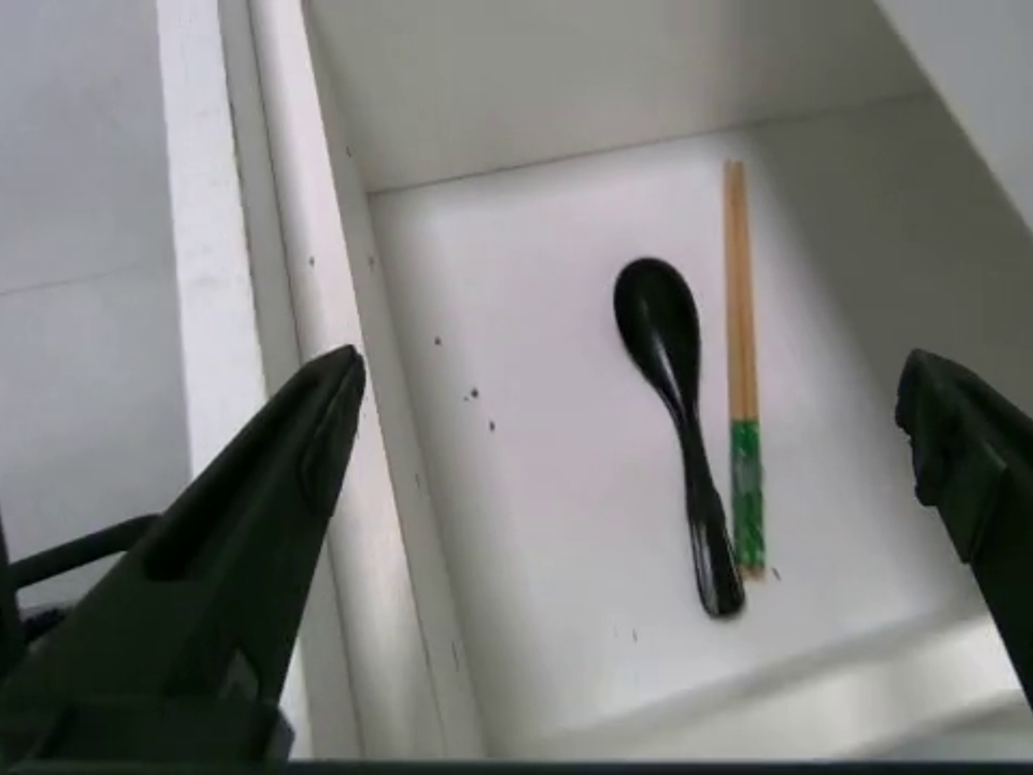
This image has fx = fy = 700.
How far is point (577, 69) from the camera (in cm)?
34.0
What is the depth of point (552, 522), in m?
0.31
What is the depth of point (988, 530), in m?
0.10
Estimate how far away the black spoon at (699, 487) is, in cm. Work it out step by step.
Real size: about 16.8 cm
Opposite edges: (642, 258), (731, 617)
Size in pixels = sqrt((731 - 642)^2 + (617 - 258)^2) = 370 px
Distance = focal length * real size / size in pixels = 700 * 16.8 / 370 = 31.8 cm
